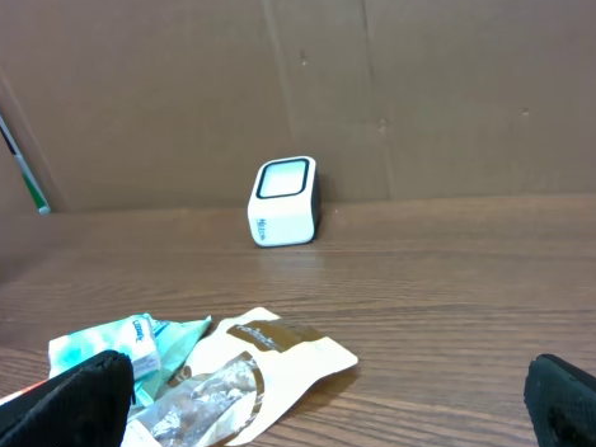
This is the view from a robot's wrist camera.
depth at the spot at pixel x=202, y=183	78.2cm
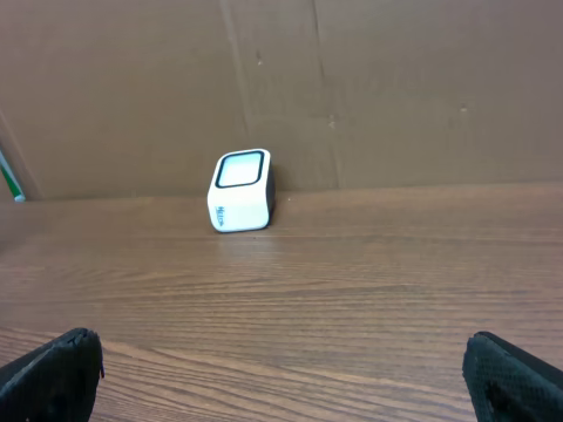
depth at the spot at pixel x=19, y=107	82.1cm
